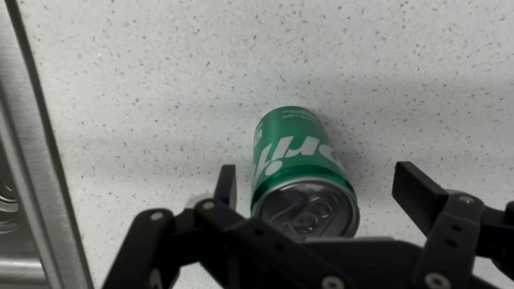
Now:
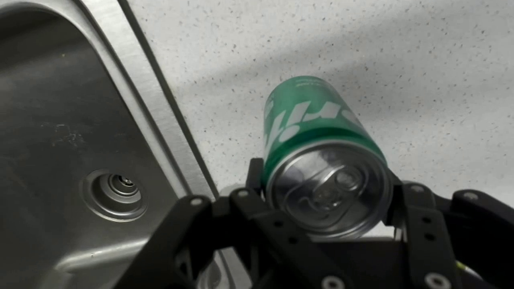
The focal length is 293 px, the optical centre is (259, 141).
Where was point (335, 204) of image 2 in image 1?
moved
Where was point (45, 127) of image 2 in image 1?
out of view
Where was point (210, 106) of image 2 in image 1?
[94, 152]
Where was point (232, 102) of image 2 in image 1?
[121, 157]
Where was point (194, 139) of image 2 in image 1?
[67, 182]
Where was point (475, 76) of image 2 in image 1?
[380, 207]
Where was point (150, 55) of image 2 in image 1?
[35, 77]
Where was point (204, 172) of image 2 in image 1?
[72, 221]
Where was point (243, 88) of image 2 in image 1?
[137, 146]
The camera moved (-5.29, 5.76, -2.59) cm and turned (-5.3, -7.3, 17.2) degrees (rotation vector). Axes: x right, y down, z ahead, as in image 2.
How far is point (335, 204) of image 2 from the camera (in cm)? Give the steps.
Match in image 1: it moved, so can't triangulate
Depth by eye: about 14.1 cm
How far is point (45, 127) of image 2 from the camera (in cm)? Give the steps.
Match in image 1: out of view, so can't triangulate
Depth by eye: about 44.8 cm
